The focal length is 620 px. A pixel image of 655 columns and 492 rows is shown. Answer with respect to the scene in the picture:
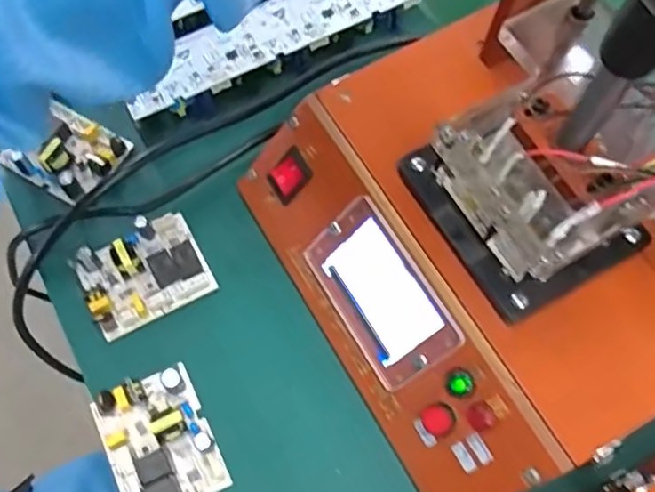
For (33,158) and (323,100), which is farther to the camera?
(33,158)

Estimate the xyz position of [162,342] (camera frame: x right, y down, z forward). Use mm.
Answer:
(-131, 77, 483)

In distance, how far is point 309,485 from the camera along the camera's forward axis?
51.8 cm

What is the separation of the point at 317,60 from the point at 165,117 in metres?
0.121

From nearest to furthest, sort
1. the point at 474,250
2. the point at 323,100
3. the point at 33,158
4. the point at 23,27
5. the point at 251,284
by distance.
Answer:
the point at 23,27 < the point at 474,250 < the point at 323,100 < the point at 33,158 < the point at 251,284

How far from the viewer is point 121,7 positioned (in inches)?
9.18

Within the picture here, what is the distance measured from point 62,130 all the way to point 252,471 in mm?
314

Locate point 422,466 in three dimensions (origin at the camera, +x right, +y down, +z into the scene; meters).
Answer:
(0.054, 0.126, 0.357)

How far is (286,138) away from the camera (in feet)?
1.302

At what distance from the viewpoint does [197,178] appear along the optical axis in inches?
17.05

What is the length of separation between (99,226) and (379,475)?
0.301 m

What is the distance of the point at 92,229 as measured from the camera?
1.356 ft

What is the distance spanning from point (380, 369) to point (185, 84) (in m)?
0.242

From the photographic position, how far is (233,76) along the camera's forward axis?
44.7 cm

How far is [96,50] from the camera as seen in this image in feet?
0.836

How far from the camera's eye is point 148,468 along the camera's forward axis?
0.348 meters

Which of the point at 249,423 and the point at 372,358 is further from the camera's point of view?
the point at 249,423

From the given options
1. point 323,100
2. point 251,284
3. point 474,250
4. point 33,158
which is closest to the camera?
point 474,250

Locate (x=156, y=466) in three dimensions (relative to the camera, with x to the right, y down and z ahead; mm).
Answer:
(-98, 127, 349)

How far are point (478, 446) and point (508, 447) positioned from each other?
17mm

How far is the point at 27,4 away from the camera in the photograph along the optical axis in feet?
0.760

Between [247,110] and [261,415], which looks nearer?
[247,110]

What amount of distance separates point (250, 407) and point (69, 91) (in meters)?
0.323
